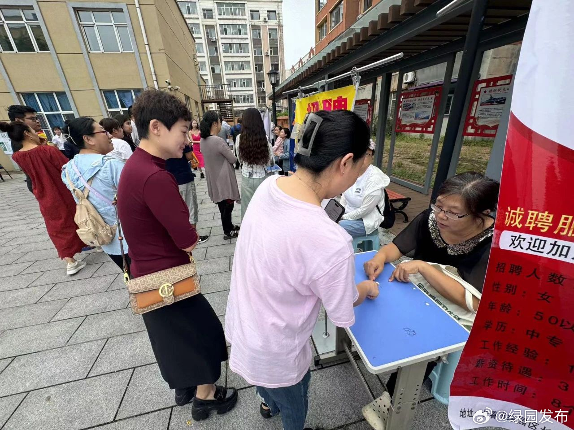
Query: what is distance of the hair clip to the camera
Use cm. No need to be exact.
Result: The hair clip sits about 77 cm away.
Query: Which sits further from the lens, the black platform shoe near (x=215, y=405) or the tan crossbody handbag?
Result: The black platform shoe.
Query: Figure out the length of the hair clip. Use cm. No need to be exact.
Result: Approximately 11 cm.
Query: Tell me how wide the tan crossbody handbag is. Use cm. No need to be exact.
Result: Just about 26 cm.
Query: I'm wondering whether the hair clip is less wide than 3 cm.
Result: no
